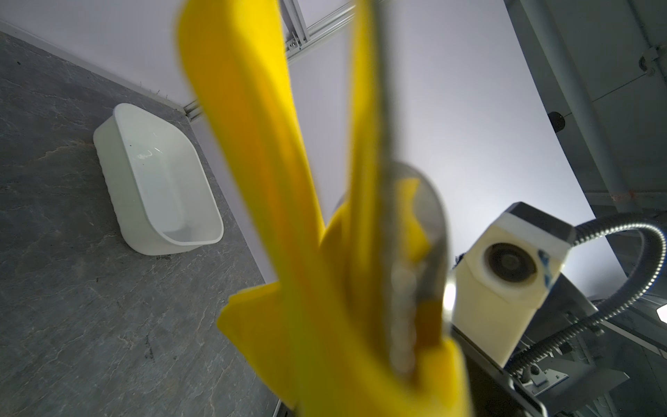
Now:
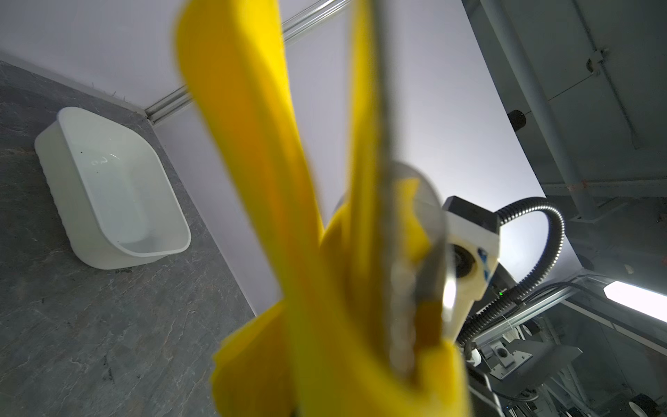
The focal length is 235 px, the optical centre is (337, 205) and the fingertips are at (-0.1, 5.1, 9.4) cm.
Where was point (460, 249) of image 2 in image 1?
[521, 252]
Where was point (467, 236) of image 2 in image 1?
[529, 240]
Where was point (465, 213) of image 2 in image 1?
[531, 218]
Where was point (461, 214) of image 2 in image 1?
[527, 219]
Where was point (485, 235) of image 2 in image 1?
[551, 241]
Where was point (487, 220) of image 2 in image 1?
[557, 228]
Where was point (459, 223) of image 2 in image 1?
[524, 228]
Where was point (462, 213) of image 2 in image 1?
[528, 219]
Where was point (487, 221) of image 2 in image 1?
[557, 229]
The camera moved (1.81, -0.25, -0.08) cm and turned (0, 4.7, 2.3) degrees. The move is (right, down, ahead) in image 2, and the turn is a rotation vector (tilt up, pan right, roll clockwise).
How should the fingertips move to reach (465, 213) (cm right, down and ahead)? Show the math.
Match in image 1: (531, 218)
Lens distortion: small
Without the rotation = (531, 218) rotated by (0, -4.7, -2.3) degrees = (501, 210)
Disparity in x = 501 − 465 = 36 px
Pixels from centre = 501 − 337 = 164 px
Depth = (focal length × move right − pixels from centre × move ahead) ÷ disparity = (235 × 1.81 − 164 × (-0.08)) ÷ 36 = (425.35 − (-13.12)) ÷ 36 = 438.47 ÷ 36 = 12.2 cm
Right of the camera = (x − centre x) × depth ÷ focal length = (465 − 337) × 12.2 ÷ 235 = 6.6 cm
Down from the camera = (y − centre y) × depth ÷ focal length = (213 − 205) × 12.2 ÷ 235 = 0.4 cm
Offset = (right, down, depth) − fingertips = (6.6, 0.4, 12.2) − (-0.1, 5.1, 9.4) = (6.7, -4.7, 2.8) cm
Between the fingers? no
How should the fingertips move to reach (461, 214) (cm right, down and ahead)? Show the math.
Match in image 1: (527, 219)
Lens distortion: small
Without the rotation = (527, 219) rotated by (0, -4.7, -2.3) degrees = (497, 211)
Disparity in x = 497 − 461 = 36 px
Pixels from centre = 497 − 337 = 160 px
Depth = (focal length × move right − pixels from centre × move ahead) ÷ disparity = (235 × 1.81 − 160 × (-0.08)) ÷ 36 = (425.35 − (-12.8)) ÷ 36 = 438.15 ÷ 36 = 12.2 cm
Right of the camera = (x − centre x) × depth ÷ focal length = (461 − 337) × 12.2 ÷ 235 = 6.4 cm
Down from the camera = (y − centre y) × depth ÷ focal length = (214 − 205) × 12.2 ÷ 235 = 0.5 cm
Offset = (right, down, depth) − fingertips = (6.4, 0.5, 12.2) − (-0.1, 5.1, 9.4) = (6.5, -4.6, 2.8) cm
Between the fingers? no
